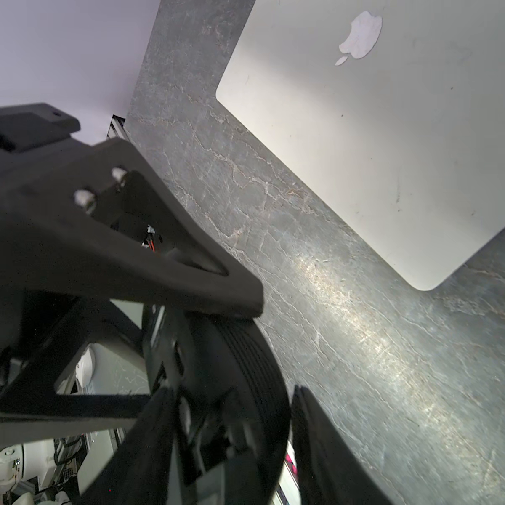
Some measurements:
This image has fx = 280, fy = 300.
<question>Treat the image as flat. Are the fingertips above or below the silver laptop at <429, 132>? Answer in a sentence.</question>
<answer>The fingertips appear below the silver laptop at <429, 132> in the image.</answer>
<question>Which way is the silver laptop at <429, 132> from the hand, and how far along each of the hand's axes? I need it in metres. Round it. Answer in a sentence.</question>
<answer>In gripper coordinates, the offset from the fingertips to the silver laptop at <429, 132> is 0.12 meters right, 0.07 meters up and 0.13 meters forward.</answer>
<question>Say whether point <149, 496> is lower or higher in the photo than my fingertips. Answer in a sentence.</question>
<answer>Point <149, 496> is lower in the photo.</answer>
